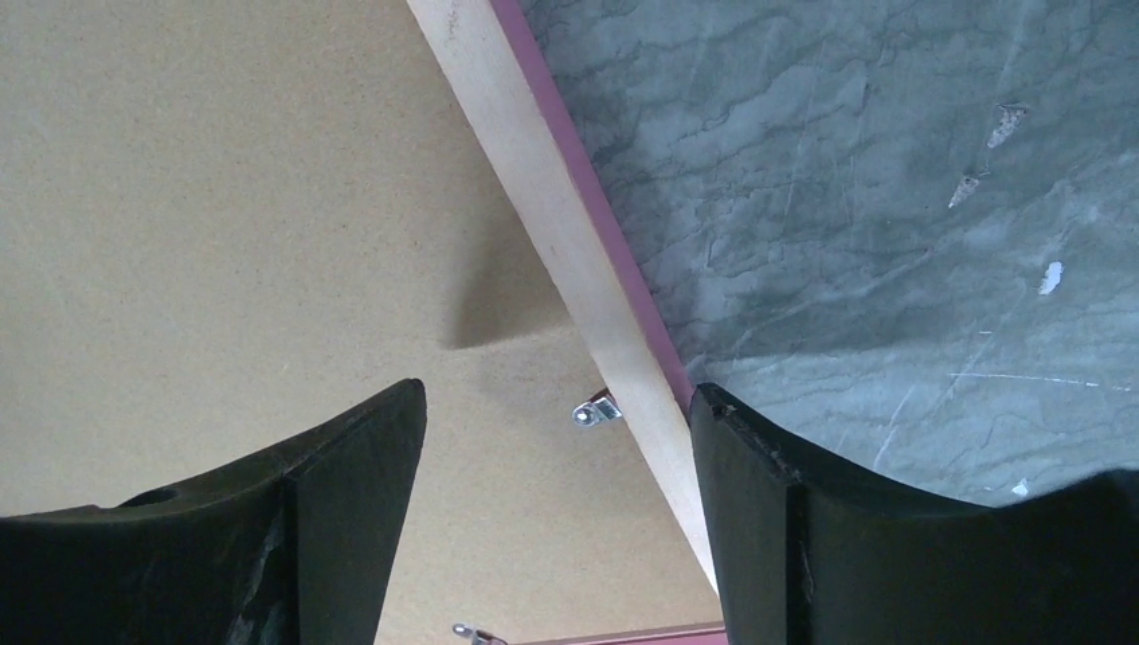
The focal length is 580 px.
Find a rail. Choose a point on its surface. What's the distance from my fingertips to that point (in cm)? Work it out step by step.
Where the fingertips would meet: at (557, 393), depth ~ 14.9 cm
Rail: at (537, 190), depth ~ 13.9 cm
Forward = object depth - fingertip depth = 13.9 - 14.9 = -1.0 cm
Right of the fingertips ~ -0.4 cm
Down from the fingertips ~ -5.0 cm
Straight-line distance = sqrt(forward**2 + right**2 + down**2) = sqrt((-1.0)**2 + (-0.4)**2 + (-5.0)**2) = 5.1 cm
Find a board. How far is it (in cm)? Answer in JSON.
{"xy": [230, 203], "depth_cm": 16.4}
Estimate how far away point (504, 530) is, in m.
0.211
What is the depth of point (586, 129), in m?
0.138
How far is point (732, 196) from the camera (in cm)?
14.0
